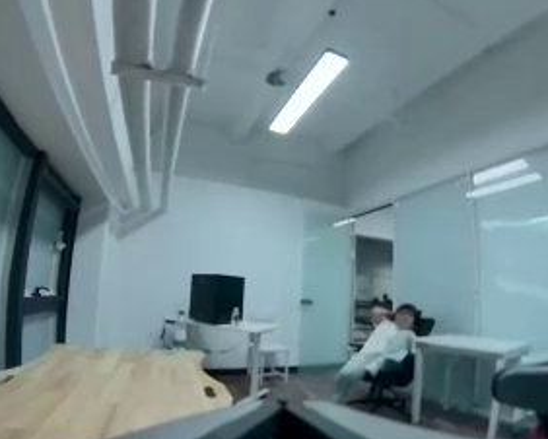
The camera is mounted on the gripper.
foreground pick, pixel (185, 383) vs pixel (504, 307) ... pixel (185, 383)
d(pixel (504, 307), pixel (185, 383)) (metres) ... 2.7
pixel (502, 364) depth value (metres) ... 1.6
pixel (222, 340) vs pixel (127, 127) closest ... pixel (127, 127)
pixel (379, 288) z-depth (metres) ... 4.1
